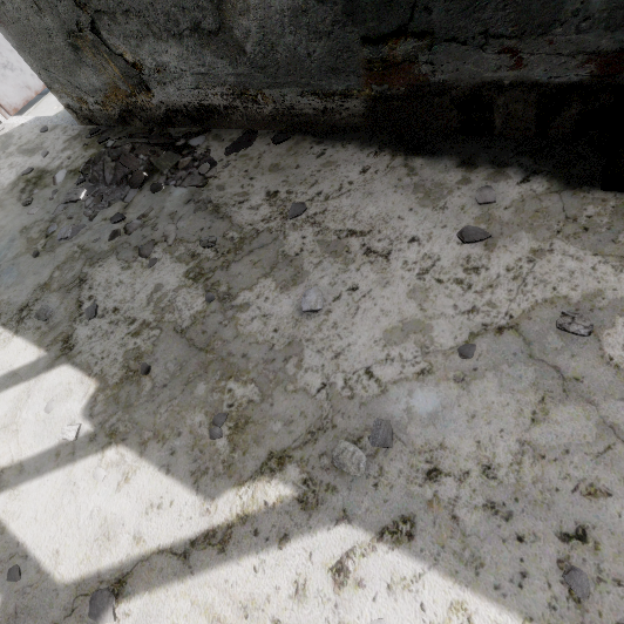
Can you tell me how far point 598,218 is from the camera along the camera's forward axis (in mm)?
2481

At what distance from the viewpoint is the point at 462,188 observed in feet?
9.48

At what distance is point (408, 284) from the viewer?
260 centimetres

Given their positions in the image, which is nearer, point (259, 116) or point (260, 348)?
point (260, 348)

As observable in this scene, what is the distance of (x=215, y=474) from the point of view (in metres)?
2.29

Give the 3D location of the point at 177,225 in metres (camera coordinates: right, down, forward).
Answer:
(-1.33, -0.85, 3.59)

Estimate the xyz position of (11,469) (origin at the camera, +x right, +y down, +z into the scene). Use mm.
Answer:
(-2257, 1178, 2686)

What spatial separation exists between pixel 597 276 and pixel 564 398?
80cm

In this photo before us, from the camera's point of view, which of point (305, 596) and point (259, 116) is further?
point (259, 116)

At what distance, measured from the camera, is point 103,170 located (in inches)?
169

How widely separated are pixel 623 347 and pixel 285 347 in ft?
6.19

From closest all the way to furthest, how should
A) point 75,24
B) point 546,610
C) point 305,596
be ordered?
1. point 546,610
2. point 305,596
3. point 75,24

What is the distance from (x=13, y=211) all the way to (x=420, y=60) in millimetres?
5098

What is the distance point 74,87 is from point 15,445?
14.8 feet

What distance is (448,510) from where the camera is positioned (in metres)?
1.91

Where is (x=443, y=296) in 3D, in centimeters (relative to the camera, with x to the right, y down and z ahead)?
(84, -11, 249)

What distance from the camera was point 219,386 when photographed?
2581 millimetres

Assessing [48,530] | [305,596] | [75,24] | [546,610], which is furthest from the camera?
[75,24]

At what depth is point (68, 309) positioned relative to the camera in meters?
3.41

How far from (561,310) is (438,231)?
919mm

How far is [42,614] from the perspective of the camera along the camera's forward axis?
7.00 ft

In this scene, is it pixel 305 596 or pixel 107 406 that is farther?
pixel 107 406

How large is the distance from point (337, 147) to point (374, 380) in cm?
231
